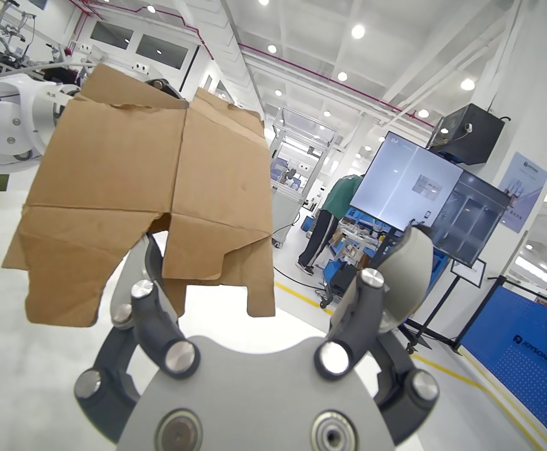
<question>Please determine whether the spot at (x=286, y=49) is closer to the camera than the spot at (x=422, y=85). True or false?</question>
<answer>false</answer>
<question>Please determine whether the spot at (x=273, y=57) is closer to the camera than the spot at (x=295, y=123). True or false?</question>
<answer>false</answer>
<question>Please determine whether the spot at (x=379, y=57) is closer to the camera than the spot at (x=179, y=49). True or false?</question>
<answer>true</answer>
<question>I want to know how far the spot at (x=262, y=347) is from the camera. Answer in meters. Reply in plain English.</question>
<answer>The spot at (x=262, y=347) sits about 0.40 m away.</answer>
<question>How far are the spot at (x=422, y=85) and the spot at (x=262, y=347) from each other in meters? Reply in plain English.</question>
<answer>Somewhere around 5.49 m.</answer>
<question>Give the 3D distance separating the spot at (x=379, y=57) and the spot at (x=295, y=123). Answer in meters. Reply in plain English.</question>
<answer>Estimated: 2.12 m.</answer>
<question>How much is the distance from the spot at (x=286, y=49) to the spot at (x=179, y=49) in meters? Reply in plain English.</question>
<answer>The distance is about 3.01 m.</answer>
